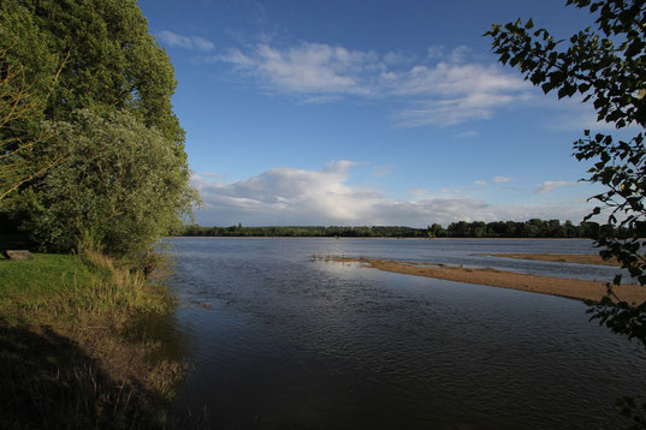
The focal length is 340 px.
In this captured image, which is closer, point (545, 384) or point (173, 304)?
point (545, 384)

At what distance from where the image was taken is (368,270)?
155 ft

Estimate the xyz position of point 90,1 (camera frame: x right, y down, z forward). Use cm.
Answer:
(-1625, -1497, 2395)

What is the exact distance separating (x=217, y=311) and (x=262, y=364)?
912 centimetres

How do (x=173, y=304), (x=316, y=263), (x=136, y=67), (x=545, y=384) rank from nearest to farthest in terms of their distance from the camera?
(x=545, y=384) < (x=173, y=304) < (x=136, y=67) < (x=316, y=263)

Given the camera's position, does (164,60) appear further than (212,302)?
Yes

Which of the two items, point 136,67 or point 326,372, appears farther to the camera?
point 136,67

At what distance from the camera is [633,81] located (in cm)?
373

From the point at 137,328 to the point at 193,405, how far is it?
7452 mm

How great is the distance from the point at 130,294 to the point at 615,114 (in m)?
20.8

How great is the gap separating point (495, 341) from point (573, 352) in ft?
10.5

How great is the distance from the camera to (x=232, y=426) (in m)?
9.18

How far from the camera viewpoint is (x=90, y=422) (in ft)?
25.0

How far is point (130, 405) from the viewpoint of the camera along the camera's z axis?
883 cm

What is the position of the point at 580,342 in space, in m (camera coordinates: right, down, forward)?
(12.65, 6.29, 16.21)

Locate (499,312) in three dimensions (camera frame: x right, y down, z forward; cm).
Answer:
(1171, 648, 2198)

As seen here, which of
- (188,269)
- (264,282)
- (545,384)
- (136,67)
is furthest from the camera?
(188,269)

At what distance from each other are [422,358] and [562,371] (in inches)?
208

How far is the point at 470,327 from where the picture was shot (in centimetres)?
1872

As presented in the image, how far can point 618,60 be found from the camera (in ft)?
13.4

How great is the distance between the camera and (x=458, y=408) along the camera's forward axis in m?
10.4

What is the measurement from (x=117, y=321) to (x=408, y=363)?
12.8 meters

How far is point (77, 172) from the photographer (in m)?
21.5
